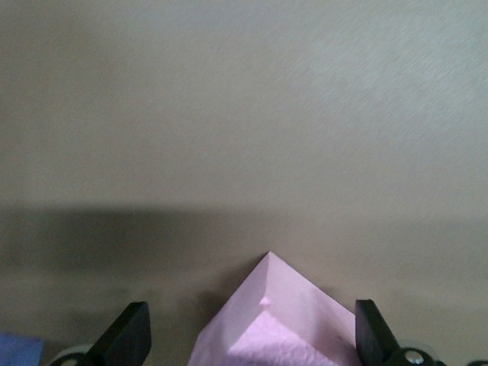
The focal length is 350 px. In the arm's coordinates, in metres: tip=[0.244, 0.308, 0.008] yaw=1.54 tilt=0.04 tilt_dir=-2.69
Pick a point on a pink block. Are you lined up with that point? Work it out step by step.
Pink block: pixel (280, 337)
Going straight down, the gripper lands at: (253, 305)
Gap right in the image ≈ 0.013 m
Gap up in the image ≈ 0.010 m, after correcting for the viewing angle (in raw pixels, the point is below the landing spot)
Image right, in the arm's axes = (cos(yaw), sin(yaw)) = (cos(1.54), sin(1.54)) = (0.031, 1.000)
Image up, in the arm's axes = (-sin(yaw), cos(yaw)) = (-1.000, 0.031)
Move = gap right × image right + gap up × image up = 0.013 × (0.031, 1.000) + 0.010 × (-1.000, 0.031) = (-0.010, 0.013) m
Goal = tip + move = (0.244, 0.308) + (-0.010, 0.013) = (0.234, 0.321) m
Distance to move = √((-0.010)² + 0.013²) = 0.016 m
Lined up (within 0.02 m)? 0.016 < 0.02, so yes
